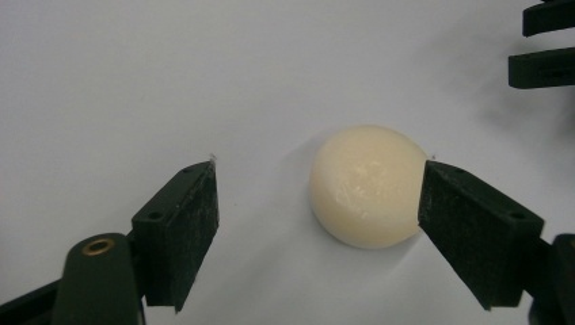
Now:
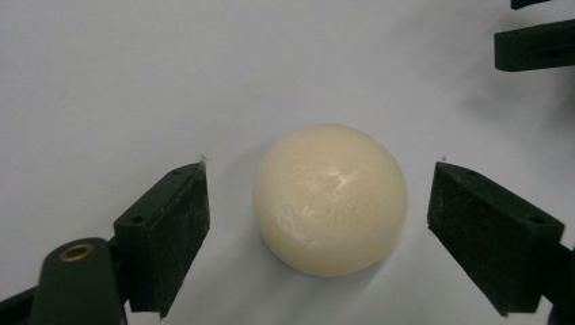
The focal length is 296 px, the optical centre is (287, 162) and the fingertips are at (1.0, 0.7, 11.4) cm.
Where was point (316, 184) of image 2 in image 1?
[365, 170]
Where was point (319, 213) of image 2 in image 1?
[368, 192]
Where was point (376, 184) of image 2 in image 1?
[411, 173]
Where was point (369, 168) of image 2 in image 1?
[404, 161]
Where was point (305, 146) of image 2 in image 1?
[354, 142]
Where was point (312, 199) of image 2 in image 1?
[362, 182]
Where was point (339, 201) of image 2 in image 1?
[384, 184]
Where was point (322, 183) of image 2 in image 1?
[369, 170]
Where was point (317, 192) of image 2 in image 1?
[366, 176]
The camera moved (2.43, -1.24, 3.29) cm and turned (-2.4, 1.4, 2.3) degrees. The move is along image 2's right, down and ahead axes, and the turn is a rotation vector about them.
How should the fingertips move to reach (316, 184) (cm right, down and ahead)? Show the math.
Match in image 1: (365, 170)
Lens distortion: small
Corrected for the turn = (365, 170) rotated by (2.4, -1.4, -2.3) degrees = (357, 155)
Parallax in x = 357 − 316 = 41 px
Pixels from centre = 357 − 287 = 70 px
Depth = (focal length × move right − pixels from centre × move ahead) / parallax = (296 × 2.43 − 70 × 3.29) / 41 = (719.28 − 230.3) / 41 = 488.98 / 41 = 11.9 cm
Right of the camera = (x − centre x) × depth / focal length = (316 − 287) × 11.9 / 296 = 1.2 cm
Down from the camera = (y − centre y) × depth / focal length = (184 − 162) × 11.9 / 296 = 0.9 cm
From the fingertips = (right, down, depth) − fingertips = (1.2, 0.9, 11.9) − (1.0, 0.7, 11.4) = (0.2, 0.2, 0.5) cm
Between the fingers? yes
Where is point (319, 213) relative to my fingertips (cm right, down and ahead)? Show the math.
Match in image 1: (368, 192)
Lens distortion: small
Corrected for the turn = (368, 192) rotated by (2.4, -1.4, -2.3) degrees = (361, 176)
Parallax in x = 361 − 319 = 42 px
Pixels from centre = 361 − 287 = 74 px
Depth = (focal length × move right − pixels from centre × move ahead) / parallax = (296 × 2.43 − 74 × 3.29) / 42 = (719.28 − 243.46) / 42 = 475.82 / 42 = 11.3 cm
Right of the camera = (x − centre x) × depth / focal length = (319 − 287) × 11.3 / 296 = 1.2 cm
Down from the camera = (y − centre y) × depth / focal length = (213 − 162) × 11.3 / 296 = 1.9 cm
From the fingertips = (right, down, depth) − fingertips = (1.2, 1.9, 11.3) − (1.0, 0.7, 11.4) = (0.2, 1.2, -0.1) cm
Between the fingers? maybe
